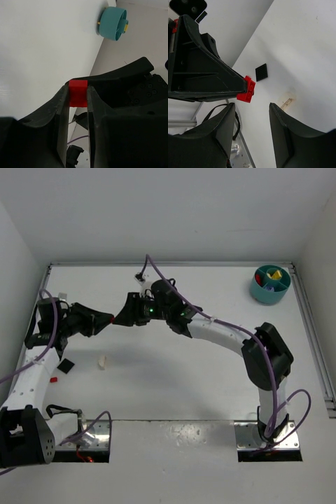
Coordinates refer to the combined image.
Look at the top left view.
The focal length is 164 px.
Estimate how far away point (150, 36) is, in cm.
90.5
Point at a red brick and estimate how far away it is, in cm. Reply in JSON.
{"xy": [78, 92], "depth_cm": 14.1}
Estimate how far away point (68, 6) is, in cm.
48.3
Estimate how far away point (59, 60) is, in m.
0.547
